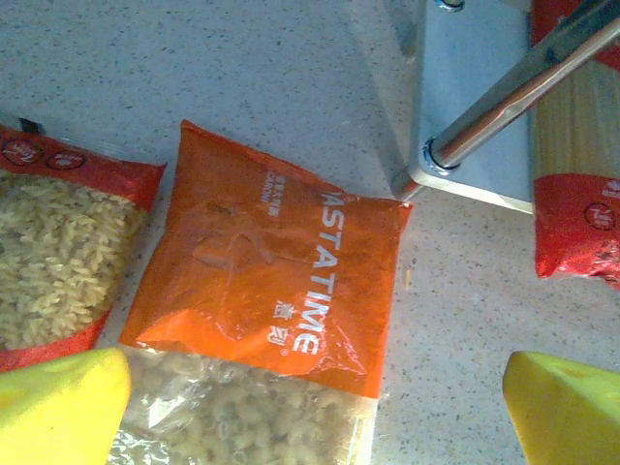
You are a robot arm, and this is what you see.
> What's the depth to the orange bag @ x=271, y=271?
Roughly 231 mm
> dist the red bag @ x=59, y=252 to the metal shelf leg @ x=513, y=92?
Roughly 267 mm
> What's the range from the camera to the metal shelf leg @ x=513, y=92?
Roughly 198 mm
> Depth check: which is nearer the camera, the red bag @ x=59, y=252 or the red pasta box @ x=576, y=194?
The red bag
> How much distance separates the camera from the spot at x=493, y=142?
Roughly 291 mm
